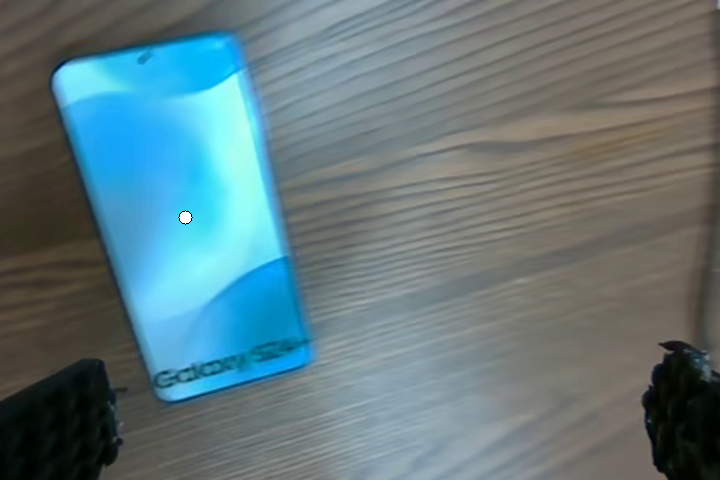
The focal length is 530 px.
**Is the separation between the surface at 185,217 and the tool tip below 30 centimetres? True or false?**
True.

